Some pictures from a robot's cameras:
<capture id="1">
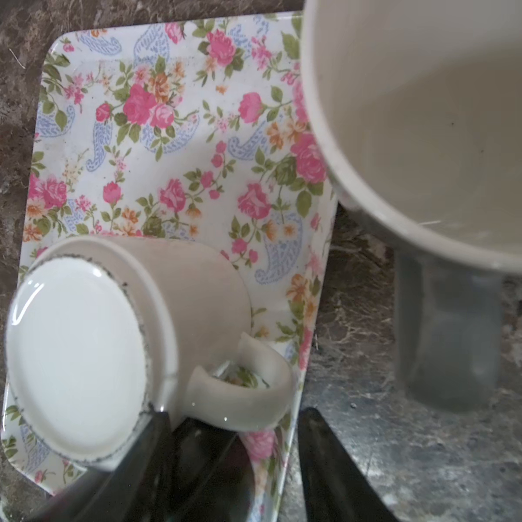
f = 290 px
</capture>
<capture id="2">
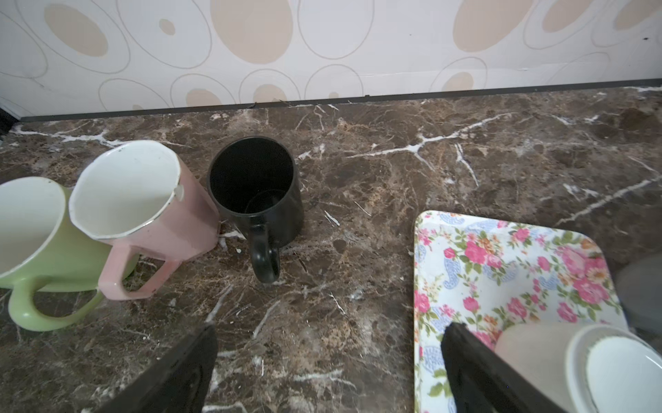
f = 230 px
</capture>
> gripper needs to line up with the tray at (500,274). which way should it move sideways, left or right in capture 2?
right
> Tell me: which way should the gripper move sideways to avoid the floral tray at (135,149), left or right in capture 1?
right
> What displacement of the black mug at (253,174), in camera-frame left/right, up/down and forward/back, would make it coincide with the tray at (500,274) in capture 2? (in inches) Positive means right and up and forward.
+11.2, -4.2, -0.1
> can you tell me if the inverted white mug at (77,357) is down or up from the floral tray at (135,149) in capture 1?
down
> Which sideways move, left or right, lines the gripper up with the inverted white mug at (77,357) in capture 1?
left
